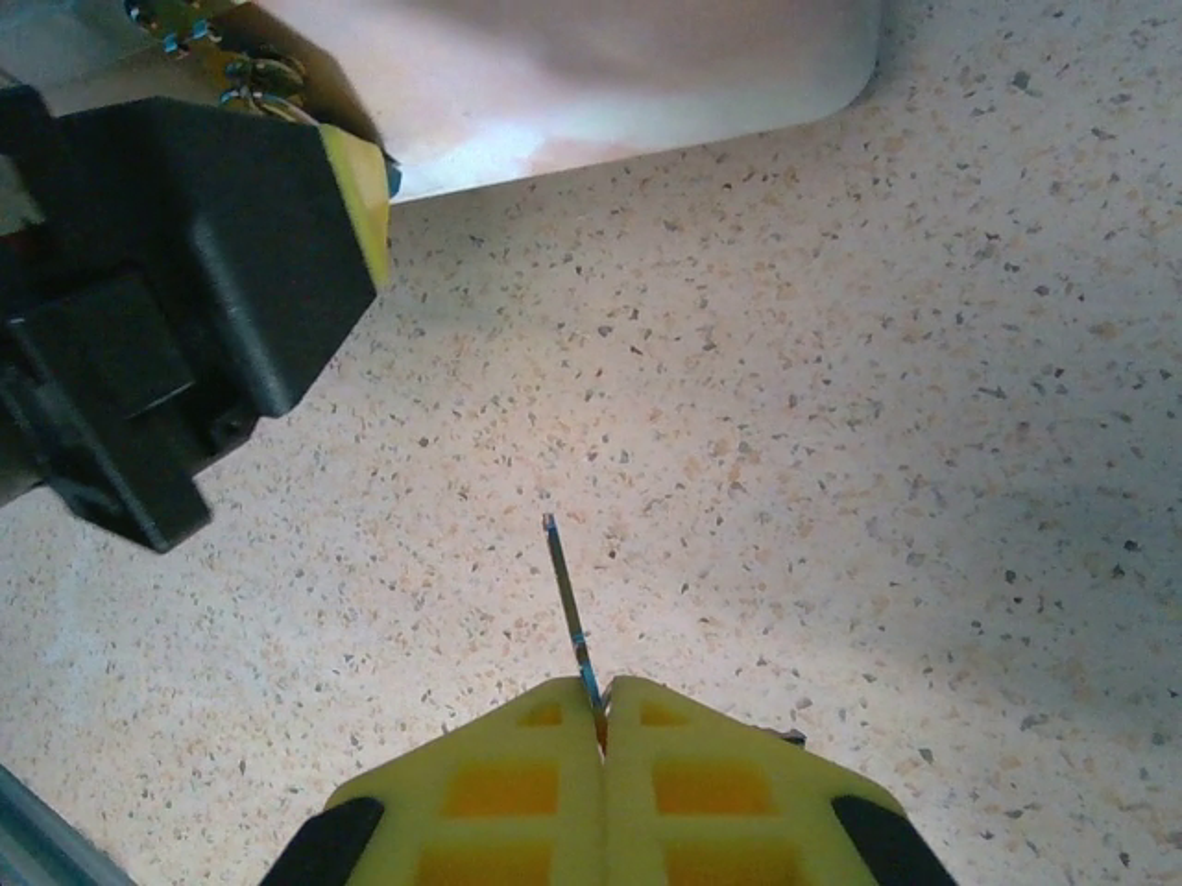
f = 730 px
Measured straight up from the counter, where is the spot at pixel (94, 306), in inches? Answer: Approx. 4.7 inches.
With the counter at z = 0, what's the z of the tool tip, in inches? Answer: Approx. 3.3 inches.
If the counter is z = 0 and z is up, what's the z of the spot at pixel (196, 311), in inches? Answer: Approx. 3.7 inches.
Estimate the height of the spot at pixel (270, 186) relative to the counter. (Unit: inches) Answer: Approx. 3.5 inches.
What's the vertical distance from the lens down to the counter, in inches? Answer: Approx. 6.6 inches.
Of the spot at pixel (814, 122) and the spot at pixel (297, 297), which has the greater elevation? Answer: The spot at pixel (297, 297).
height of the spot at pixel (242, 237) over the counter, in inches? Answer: Approx. 3.7 inches.
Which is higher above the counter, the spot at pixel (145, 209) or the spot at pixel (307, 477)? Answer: The spot at pixel (145, 209).
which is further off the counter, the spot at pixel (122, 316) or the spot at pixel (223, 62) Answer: The spot at pixel (122, 316).
